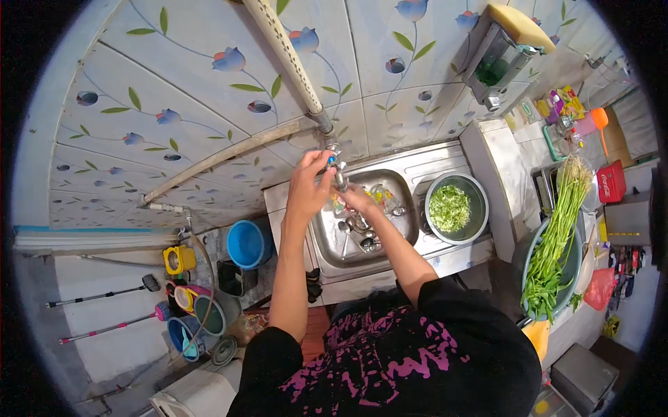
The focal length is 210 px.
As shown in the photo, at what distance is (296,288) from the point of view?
15.09 inches

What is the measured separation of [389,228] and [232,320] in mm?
1730

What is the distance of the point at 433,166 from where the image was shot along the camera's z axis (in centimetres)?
74.3

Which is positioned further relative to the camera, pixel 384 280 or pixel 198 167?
pixel 384 280

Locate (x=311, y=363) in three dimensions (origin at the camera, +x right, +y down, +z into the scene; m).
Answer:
(-0.049, 0.249, 0.298)

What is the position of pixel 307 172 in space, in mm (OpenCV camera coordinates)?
(-58, -80, 378)

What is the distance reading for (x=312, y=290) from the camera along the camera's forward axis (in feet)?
2.503

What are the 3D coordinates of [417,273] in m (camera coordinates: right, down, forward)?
(0.156, 0.114, 0.399)

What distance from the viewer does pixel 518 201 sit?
507mm

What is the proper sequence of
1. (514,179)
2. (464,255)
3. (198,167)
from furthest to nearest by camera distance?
1. (464,255)
2. (514,179)
3. (198,167)

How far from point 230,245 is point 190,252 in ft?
2.338

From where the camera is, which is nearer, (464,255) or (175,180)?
(175,180)

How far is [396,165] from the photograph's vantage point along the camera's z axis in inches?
29.84

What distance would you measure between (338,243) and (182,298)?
1.679m

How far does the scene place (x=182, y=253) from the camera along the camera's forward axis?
147.8 centimetres

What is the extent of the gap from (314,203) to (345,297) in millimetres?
457

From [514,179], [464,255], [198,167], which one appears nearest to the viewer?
[198,167]

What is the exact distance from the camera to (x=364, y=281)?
74.4 cm

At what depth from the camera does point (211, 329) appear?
4.235ft

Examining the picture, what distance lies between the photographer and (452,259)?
69.5 cm

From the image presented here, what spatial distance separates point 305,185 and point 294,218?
0.198 ft

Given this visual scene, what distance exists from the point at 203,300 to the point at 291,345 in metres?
0.976

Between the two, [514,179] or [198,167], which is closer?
[198,167]
